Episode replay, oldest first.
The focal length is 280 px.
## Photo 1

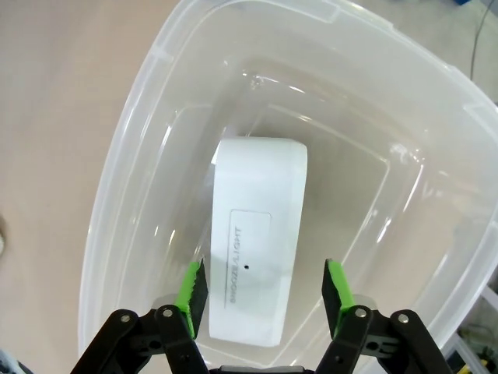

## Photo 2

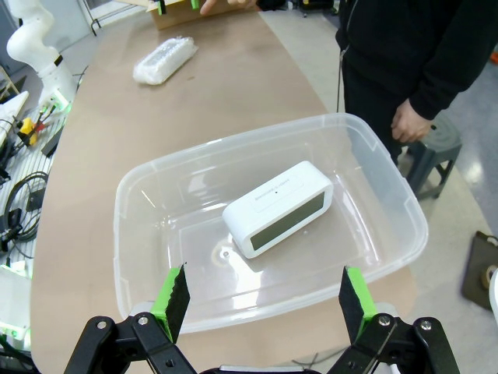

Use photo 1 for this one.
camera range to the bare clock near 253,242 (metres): 0.151
